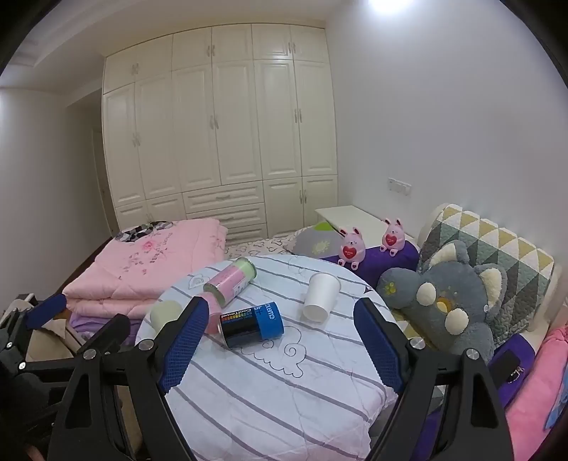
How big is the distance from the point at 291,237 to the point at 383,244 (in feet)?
3.084

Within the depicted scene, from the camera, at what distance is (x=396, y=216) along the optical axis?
140.6cm

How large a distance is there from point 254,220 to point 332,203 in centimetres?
86.1

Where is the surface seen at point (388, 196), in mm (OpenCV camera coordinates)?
(803, -347, 1449)

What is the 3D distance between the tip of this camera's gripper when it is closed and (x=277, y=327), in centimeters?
25.9

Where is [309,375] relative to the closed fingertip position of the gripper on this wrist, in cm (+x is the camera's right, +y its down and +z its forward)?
(4.7, 17.5, 17.4)

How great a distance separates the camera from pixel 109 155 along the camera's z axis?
1.579 meters

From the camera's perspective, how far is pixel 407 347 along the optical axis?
72mm

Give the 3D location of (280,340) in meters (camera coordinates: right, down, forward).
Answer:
(0.002, 0.181, 0.380)

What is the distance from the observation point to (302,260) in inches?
25.41

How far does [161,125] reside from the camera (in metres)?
1.627

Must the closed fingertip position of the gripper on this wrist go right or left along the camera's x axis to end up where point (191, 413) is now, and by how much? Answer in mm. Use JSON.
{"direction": "left", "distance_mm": 133}

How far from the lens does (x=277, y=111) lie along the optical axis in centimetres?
182.2

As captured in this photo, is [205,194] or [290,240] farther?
[205,194]

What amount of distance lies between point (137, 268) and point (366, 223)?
1547mm

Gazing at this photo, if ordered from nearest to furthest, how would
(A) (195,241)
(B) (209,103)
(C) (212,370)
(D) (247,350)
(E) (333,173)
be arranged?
(C) (212,370)
(D) (247,350)
(A) (195,241)
(B) (209,103)
(E) (333,173)

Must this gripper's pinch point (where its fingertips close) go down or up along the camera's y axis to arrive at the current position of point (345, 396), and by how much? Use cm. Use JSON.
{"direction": "down", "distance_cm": 19.3}

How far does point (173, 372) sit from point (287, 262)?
0.571 metres

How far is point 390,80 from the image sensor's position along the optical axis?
3.412 ft

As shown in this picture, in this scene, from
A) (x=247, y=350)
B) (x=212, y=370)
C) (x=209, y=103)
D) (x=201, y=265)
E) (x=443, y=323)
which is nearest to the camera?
(x=212, y=370)

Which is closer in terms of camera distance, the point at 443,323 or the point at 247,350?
the point at 247,350

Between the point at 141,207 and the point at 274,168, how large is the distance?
54.87 inches

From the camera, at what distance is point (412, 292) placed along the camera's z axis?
75.0 cm

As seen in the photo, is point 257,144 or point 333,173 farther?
point 333,173

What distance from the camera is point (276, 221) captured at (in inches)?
88.23

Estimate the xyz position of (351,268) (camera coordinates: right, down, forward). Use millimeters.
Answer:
(285, 101, 834)

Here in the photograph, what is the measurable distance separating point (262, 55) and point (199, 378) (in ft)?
7.931
